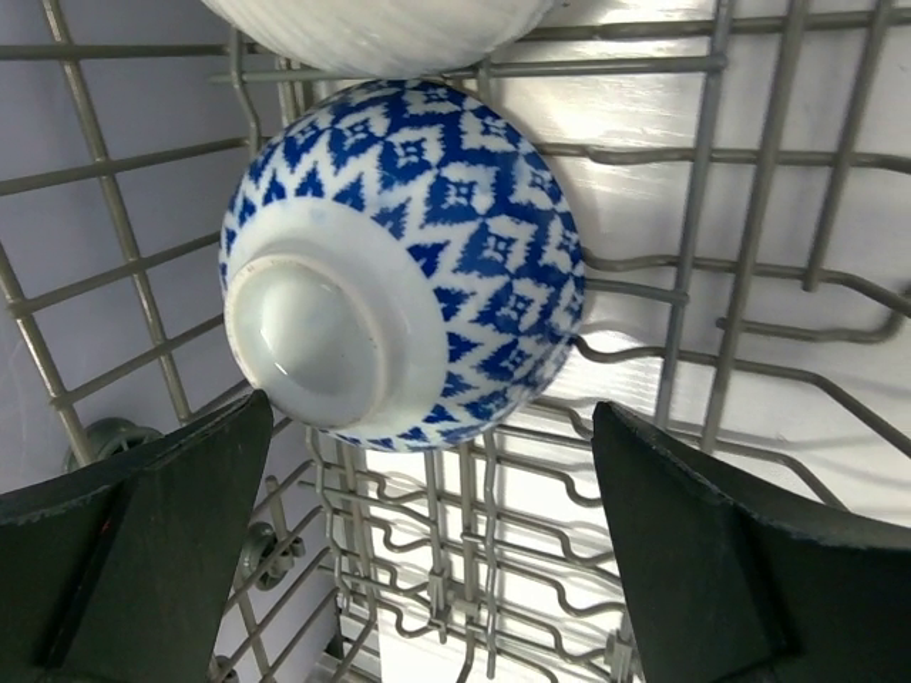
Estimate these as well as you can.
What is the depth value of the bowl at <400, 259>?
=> 129 millimetres
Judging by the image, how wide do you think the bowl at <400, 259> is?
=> 99 millimetres
